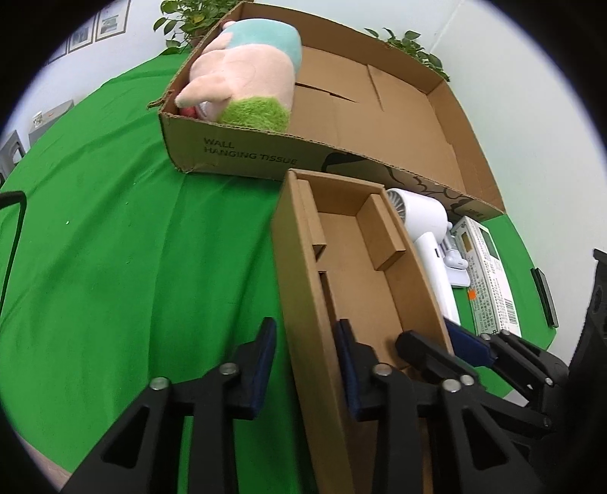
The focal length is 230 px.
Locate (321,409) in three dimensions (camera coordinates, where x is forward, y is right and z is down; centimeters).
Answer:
(10.0, 0.8, 7.6)

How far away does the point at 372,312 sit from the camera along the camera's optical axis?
16.1 centimetres

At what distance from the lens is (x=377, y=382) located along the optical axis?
73 mm

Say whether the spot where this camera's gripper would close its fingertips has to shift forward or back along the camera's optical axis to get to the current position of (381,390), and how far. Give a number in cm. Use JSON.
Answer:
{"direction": "back", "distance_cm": 6.0}

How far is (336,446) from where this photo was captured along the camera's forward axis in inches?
3.31

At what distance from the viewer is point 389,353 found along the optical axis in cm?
14.7

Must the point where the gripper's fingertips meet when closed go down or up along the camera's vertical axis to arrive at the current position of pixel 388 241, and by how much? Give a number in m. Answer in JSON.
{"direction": "up", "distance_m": 0.049}

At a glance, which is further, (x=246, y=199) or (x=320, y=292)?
(x=246, y=199)

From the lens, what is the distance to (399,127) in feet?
1.043

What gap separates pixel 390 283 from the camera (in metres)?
0.173

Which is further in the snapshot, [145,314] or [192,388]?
[145,314]

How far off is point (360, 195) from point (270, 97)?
4.29 inches

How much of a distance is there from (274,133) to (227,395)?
163 millimetres

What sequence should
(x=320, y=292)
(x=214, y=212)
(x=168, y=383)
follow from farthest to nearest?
(x=214, y=212)
(x=320, y=292)
(x=168, y=383)

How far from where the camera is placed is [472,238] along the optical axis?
0.250m

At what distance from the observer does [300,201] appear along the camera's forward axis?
0.142m

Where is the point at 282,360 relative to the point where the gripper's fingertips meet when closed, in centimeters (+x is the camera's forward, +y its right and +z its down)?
(1.3, -1.5, 3.1)

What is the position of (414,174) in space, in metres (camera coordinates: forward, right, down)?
(0.200, 0.107, -0.084)

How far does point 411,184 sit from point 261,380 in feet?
0.733

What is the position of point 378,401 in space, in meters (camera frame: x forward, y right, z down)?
(0.066, 0.025, 0.049)

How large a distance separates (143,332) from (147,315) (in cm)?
1.2

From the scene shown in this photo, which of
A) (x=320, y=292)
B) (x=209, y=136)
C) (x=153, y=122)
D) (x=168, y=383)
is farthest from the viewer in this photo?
(x=153, y=122)

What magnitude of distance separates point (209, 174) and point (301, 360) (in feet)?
0.598

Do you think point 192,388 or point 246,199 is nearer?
point 192,388

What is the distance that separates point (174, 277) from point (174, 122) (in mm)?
114

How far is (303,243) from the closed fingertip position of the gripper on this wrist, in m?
0.044

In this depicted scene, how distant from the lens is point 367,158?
7.22 inches
